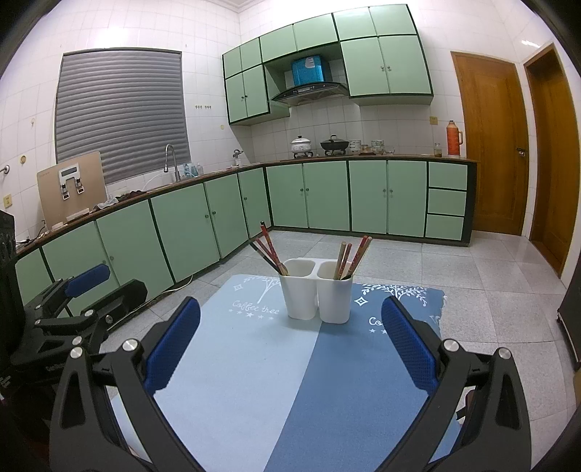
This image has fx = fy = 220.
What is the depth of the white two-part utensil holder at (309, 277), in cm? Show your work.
Actual size ≈ 14.2 cm
Edge pixels: (281, 286), (350, 292)
Size in pixels = √((350 − 281)² + (292 − 286)²) = 69 px
Distance = focal length × actual size ÷ size in pixels = 220 × 14.2 ÷ 69 = 45.3 cm
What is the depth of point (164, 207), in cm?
142.1
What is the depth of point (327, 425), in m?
0.24
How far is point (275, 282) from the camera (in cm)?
63.2
